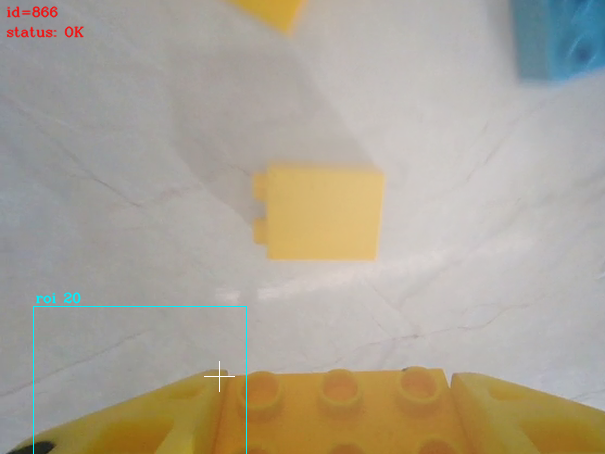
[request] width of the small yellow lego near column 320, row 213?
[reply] approx. 3.9 centimeters
